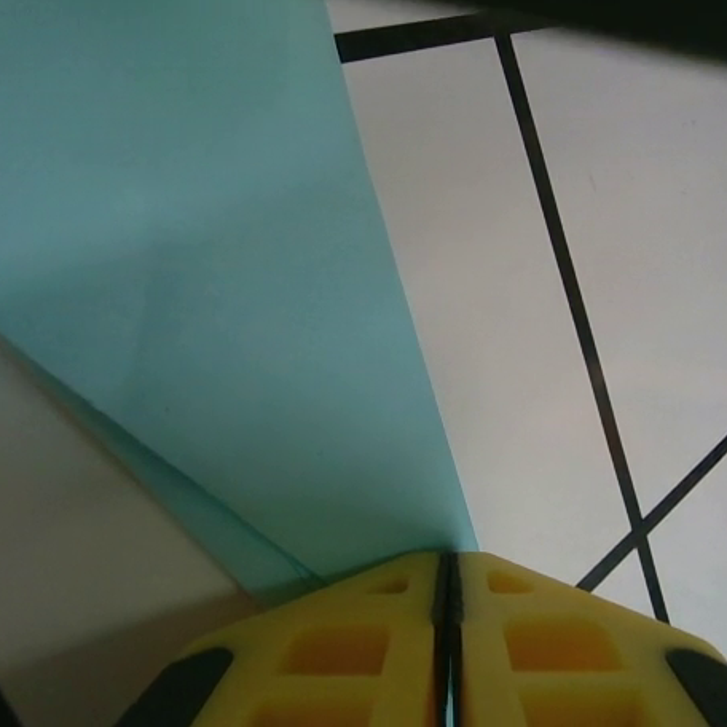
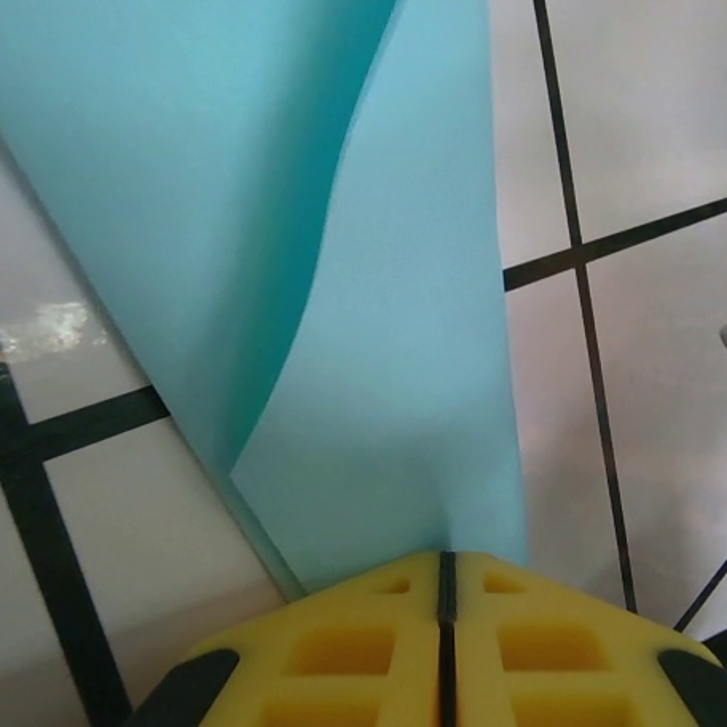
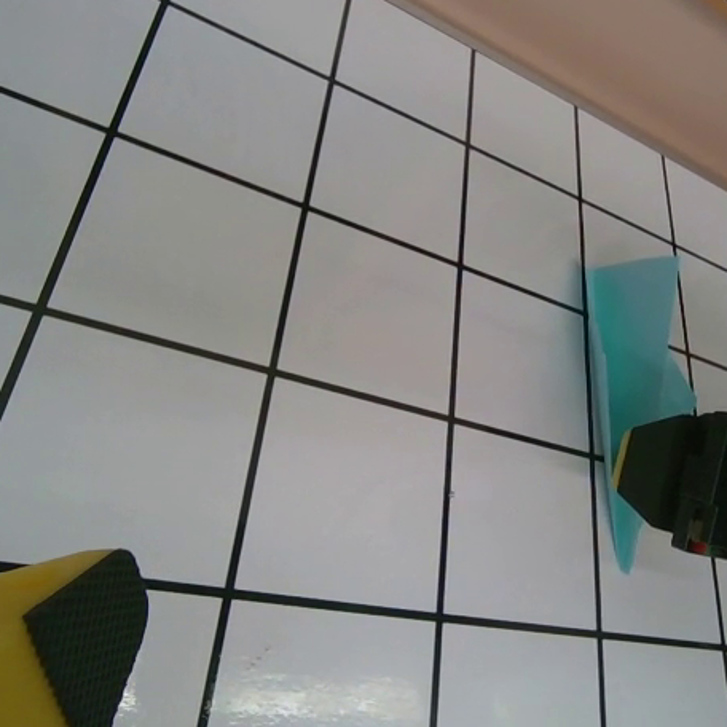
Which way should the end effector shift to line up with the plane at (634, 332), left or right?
right
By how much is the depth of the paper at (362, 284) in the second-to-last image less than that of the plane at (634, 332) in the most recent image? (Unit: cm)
33
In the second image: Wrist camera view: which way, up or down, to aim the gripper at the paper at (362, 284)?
up
